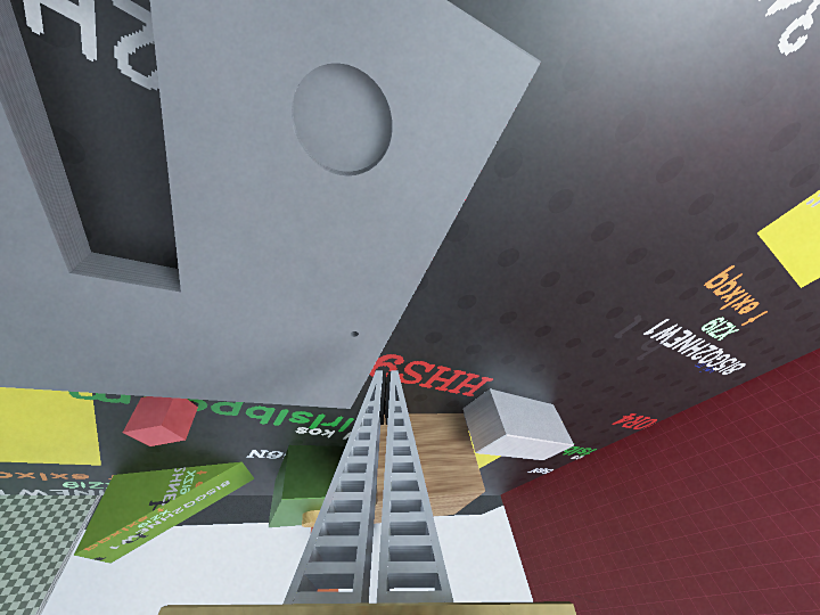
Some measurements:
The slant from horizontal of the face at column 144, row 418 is 90 deg.
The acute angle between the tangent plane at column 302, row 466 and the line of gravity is 0 deg.
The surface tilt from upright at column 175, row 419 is 0 deg.
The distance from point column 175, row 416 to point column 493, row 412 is 21.6cm.
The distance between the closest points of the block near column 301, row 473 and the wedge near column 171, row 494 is 2.0cm.
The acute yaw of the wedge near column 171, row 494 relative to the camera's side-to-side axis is 7 deg.
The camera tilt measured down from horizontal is 44 deg.
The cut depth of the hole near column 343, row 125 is 0.4cm.
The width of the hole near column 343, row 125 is 2.9cm.
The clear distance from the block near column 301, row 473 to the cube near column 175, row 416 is 9.0cm.
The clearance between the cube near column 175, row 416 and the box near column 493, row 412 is 20.1cm.
